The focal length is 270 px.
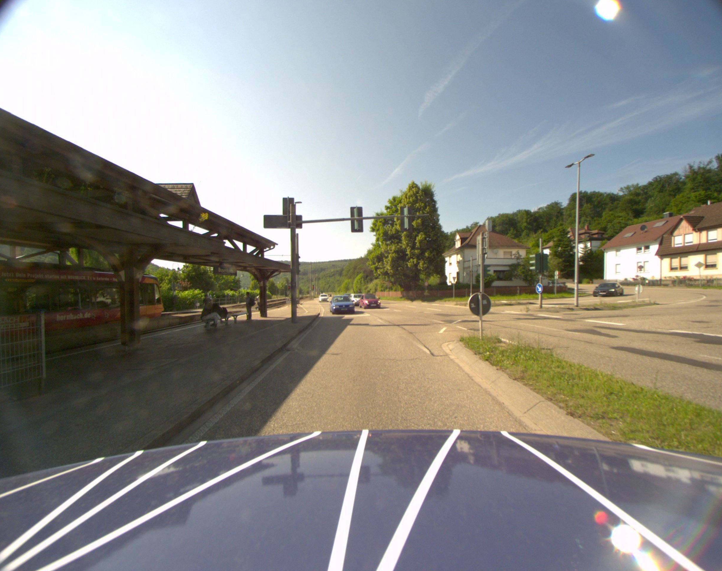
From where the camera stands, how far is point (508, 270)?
3510 centimetres

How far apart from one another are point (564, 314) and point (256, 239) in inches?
685

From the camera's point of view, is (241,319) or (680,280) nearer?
(241,319)

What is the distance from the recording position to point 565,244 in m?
58.5

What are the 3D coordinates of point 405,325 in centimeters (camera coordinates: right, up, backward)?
(218, -190, -1291)

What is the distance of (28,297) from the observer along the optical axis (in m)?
14.3

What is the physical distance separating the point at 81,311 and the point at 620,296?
4170 centimetres

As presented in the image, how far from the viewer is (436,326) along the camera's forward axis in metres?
11.7

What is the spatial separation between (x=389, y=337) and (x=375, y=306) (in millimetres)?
16201

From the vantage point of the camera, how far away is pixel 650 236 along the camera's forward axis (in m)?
40.8

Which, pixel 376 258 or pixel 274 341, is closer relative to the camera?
pixel 274 341

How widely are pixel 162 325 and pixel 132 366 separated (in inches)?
486

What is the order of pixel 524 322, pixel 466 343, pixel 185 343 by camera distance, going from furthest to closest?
pixel 524 322, pixel 185 343, pixel 466 343

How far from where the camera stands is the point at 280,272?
19.8 metres

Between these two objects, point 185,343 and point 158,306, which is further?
point 158,306

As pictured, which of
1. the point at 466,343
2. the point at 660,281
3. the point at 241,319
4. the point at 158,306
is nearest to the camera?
the point at 466,343

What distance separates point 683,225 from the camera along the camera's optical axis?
1430 inches

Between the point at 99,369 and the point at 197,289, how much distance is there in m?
41.3

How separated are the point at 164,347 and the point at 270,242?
9543 mm

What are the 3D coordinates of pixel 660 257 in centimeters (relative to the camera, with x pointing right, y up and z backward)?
(4410, 415, -3897)

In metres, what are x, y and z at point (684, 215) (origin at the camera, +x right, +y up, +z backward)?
(44.57, 9.60, -36.70)

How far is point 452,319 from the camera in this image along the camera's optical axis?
1401cm

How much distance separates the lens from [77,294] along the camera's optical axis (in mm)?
16430
